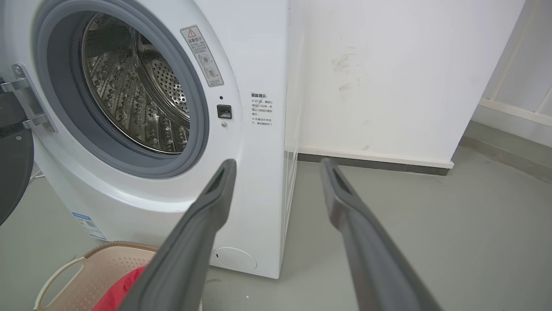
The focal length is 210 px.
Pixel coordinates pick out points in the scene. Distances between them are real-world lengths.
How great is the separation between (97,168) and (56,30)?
0.281 m

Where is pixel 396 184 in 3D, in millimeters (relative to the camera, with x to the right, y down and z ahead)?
(517, 140, 897)

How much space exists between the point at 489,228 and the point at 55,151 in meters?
1.283

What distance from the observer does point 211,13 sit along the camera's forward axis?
24.7cm

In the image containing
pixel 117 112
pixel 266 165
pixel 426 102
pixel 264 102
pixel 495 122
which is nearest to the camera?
pixel 264 102

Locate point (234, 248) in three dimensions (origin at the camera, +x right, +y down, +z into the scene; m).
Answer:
(-0.095, 0.229, 0.503)

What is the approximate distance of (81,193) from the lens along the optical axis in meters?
0.508

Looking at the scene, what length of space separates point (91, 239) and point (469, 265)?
115.1 centimetres

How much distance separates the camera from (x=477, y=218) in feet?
2.418

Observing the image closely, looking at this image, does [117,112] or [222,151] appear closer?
[222,151]

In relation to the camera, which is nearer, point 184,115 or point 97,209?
point 97,209

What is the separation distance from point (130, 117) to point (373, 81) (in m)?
0.850

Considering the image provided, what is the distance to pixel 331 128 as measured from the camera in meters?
0.933

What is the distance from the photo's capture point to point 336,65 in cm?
79.4

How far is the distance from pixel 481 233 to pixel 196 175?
92.1cm

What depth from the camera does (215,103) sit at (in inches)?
12.99

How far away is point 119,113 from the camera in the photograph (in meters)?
0.627

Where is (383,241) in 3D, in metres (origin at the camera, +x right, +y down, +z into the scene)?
(0.036, 0.029, 0.068)

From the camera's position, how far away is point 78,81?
43.5 centimetres

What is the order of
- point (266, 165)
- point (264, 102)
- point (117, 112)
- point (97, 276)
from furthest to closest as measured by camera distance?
point (117, 112), point (97, 276), point (266, 165), point (264, 102)

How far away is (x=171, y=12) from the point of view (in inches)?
10.69

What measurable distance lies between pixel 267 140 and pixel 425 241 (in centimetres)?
67.5

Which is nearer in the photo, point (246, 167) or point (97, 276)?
point (246, 167)
